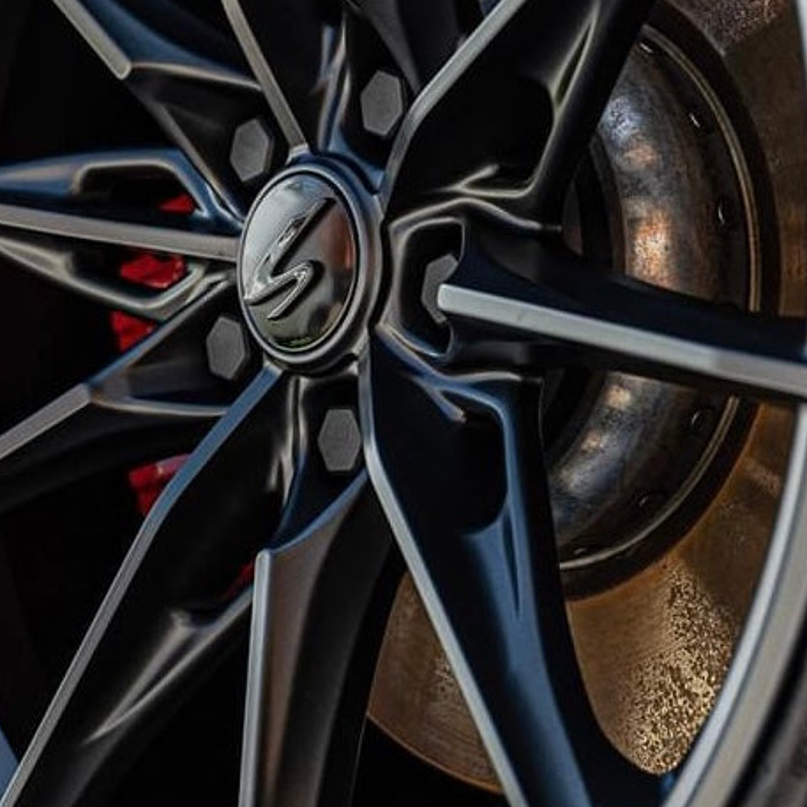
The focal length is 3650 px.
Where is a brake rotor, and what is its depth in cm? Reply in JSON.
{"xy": [664, 230], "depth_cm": 123.5}
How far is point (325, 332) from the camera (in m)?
1.10
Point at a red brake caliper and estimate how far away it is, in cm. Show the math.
Pixel: (136, 334)
Opposite edges: (147, 514), (165, 202)
Size in pixels = sqrt((165 - 147)^2 + (514 - 202)^2) = 313 px
True size ≈ 12.0 cm
Distance from the camera = focal length * true size / size in pixels = 3650 * 12.0 / 313 = 139.9 cm
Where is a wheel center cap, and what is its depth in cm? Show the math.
Pixel: (304, 265)
Opposite edges: (297, 364), (309, 166)
Size in pixels = sqrt((309 - 297)^2 + (364 - 166)^2) = 198 px
True size ≈ 6.1 cm
Distance from the camera = focal length * true size / size in pixels = 3650 * 6.1 / 198 = 112.4 cm
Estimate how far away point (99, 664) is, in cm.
115.5
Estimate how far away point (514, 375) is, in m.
1.07
